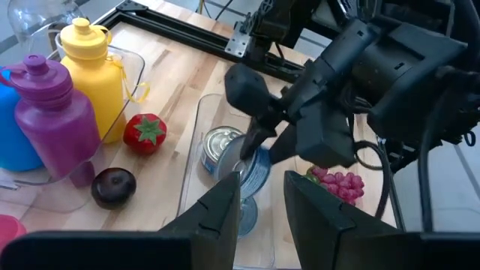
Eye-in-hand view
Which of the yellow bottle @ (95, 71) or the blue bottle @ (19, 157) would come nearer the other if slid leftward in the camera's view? the yellow bottle
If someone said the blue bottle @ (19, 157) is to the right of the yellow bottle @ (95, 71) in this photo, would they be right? no
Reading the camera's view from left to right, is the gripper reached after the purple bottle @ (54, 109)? yes
